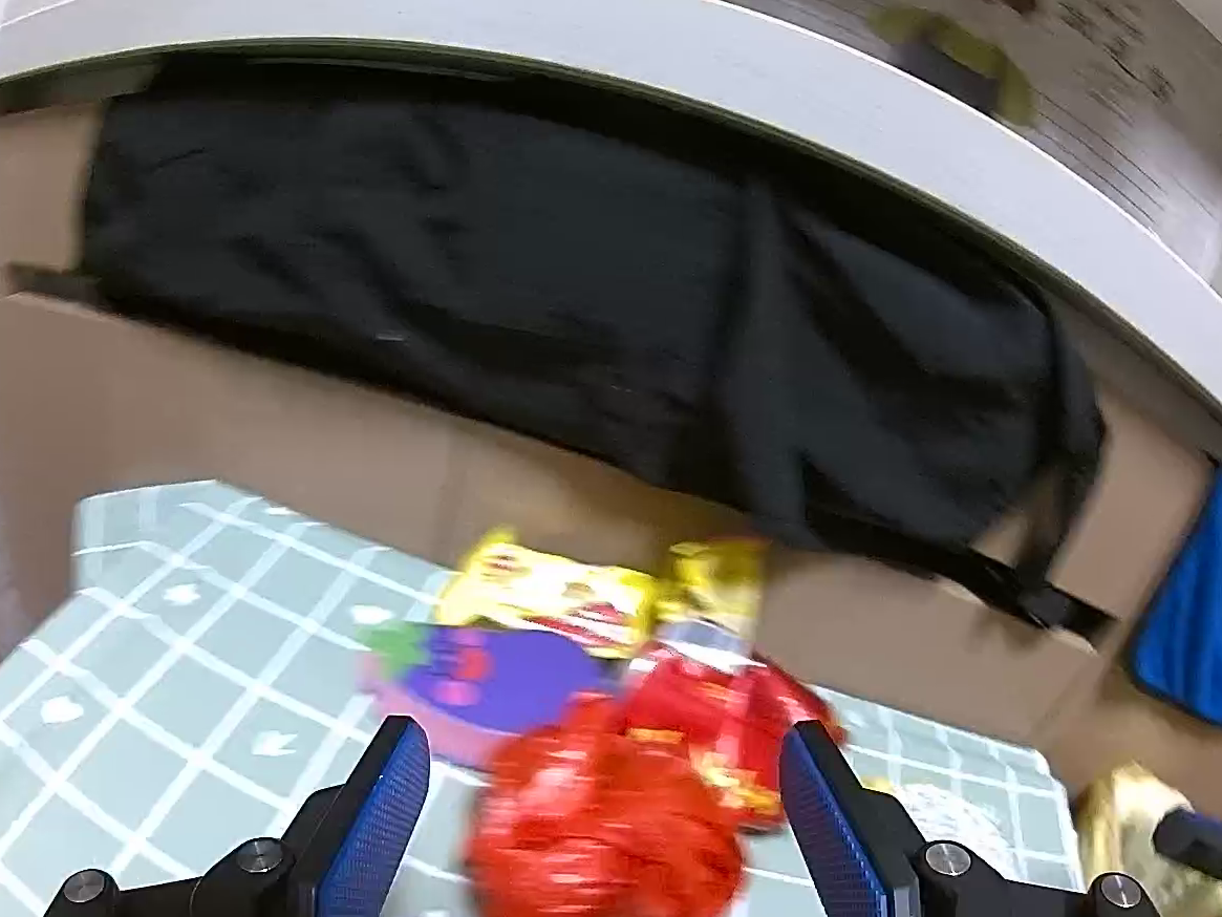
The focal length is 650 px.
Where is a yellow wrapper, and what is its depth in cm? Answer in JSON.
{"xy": [508, 582], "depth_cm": 33.8}
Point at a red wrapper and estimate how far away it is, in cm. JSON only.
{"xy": [601, 834], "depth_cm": 19.2}
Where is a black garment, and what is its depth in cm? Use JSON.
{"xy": [678, 299], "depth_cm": 27.5}
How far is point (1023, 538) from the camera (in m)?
0.319
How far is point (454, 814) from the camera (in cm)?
24.4
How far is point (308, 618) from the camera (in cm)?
30.6
